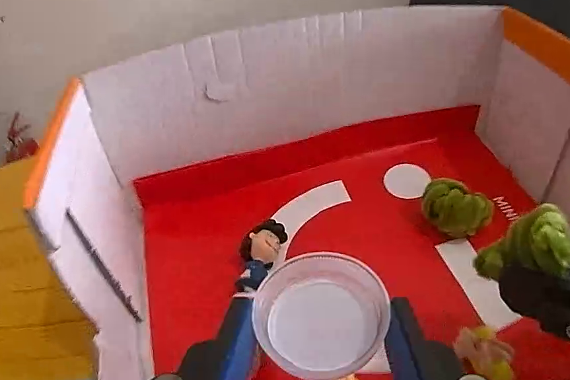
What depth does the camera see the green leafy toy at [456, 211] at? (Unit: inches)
~9.0 in
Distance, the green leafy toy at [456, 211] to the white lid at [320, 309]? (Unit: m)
~0.134 m
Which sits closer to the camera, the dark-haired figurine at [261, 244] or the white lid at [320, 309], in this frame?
the white lid
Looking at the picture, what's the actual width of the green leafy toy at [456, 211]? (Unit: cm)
~3.0 cm
